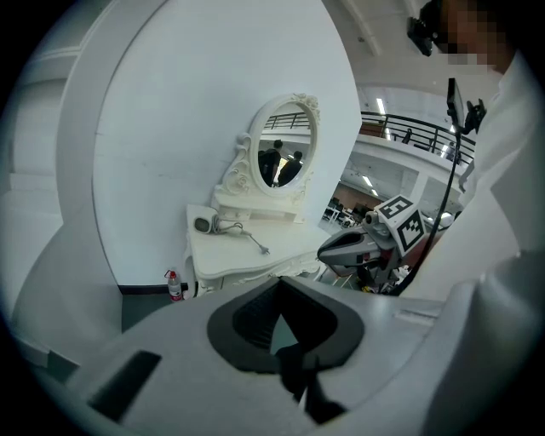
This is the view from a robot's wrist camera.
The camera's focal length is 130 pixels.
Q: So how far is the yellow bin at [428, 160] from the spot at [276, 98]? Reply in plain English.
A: I can't answer that: there isn't a yellow bin in the photo.
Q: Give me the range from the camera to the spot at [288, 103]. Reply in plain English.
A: The camera is separated from the spot at [288, 103] by 60.0cm.
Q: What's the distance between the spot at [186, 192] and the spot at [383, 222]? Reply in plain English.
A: The straight-line distance between the spot at [186, 192] and the spot at [383, 222] is 77.6cm.
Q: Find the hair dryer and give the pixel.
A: [204, 223]
